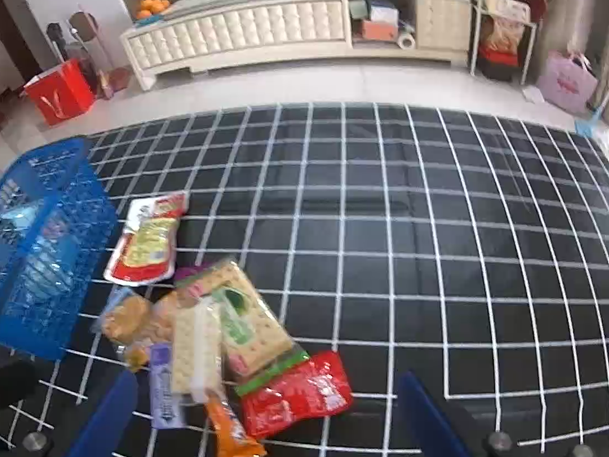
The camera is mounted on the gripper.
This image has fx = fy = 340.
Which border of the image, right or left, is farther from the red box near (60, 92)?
right
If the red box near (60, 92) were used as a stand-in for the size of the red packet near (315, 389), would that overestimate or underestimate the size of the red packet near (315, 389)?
overestimate
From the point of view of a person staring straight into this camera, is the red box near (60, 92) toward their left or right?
right
